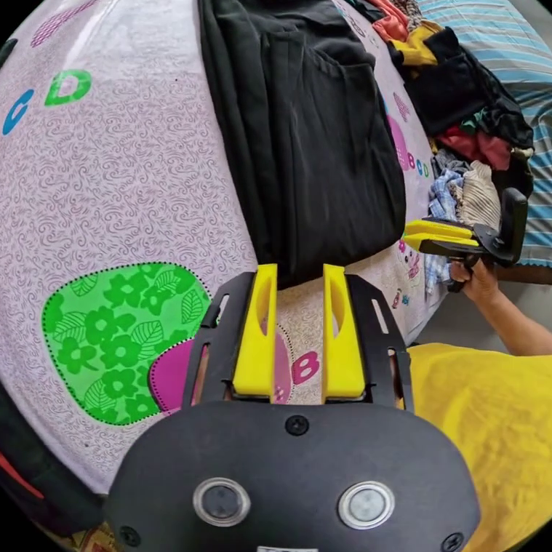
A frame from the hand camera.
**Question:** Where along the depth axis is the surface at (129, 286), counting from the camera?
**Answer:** 130mm

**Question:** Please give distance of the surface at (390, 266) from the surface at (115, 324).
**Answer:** 404mm

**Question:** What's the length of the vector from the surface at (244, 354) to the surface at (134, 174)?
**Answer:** 148mm

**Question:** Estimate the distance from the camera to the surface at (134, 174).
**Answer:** 122mm

